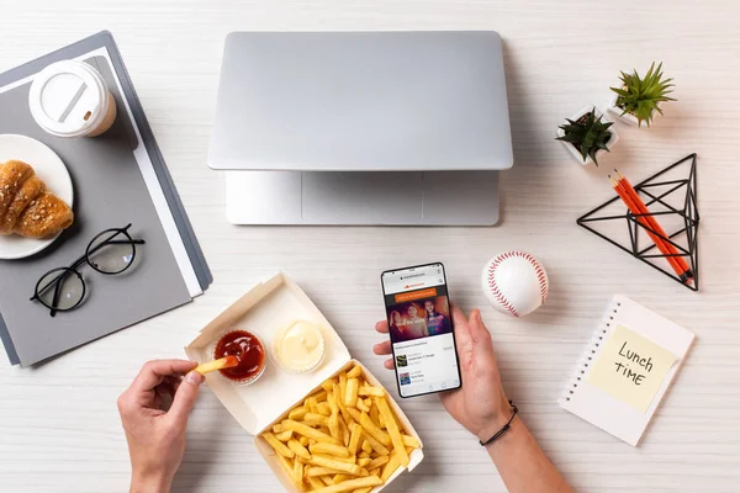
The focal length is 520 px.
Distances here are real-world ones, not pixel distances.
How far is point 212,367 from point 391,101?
17.8 inches

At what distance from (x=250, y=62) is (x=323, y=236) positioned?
0.93ft

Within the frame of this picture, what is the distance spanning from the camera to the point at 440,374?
0.80m

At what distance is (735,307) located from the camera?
2.68ft

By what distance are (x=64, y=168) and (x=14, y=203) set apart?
10 cm

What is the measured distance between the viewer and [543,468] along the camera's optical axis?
2.54 ft

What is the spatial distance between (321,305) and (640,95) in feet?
1.90

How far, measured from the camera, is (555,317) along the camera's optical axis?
2.72 ft

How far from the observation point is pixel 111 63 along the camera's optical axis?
0.87m

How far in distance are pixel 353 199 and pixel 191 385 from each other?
369 mm

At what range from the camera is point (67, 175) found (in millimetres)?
833

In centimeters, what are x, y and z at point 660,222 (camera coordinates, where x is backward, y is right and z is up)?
(-83, 46, 4)

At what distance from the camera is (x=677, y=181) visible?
83 cm

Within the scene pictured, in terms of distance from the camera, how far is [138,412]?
768 millimetres

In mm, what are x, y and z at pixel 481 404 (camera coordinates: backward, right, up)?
(-771, 164, -234)

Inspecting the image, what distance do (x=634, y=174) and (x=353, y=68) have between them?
48cm

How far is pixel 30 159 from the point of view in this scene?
32.7 inches

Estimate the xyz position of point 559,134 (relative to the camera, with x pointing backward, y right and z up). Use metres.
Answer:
(-0.85, 0.31, 0.18)
